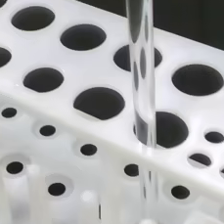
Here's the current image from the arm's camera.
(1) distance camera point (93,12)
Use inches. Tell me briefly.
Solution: Looks like 11.3 in.
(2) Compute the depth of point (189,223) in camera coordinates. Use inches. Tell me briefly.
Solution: Approximately 11.5 in.
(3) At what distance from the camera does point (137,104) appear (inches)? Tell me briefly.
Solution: 8.6 in.
